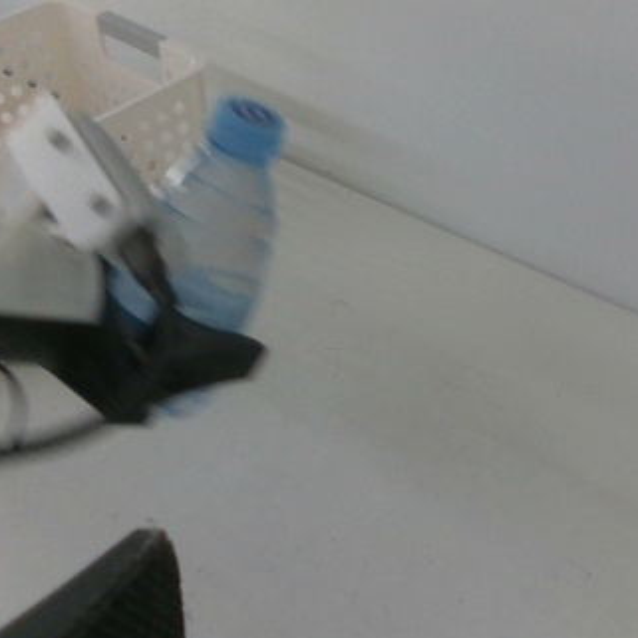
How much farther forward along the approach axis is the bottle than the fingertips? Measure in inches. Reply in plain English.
The bottle is 12 inches ahead.
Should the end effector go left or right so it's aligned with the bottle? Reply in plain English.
Left, I think.
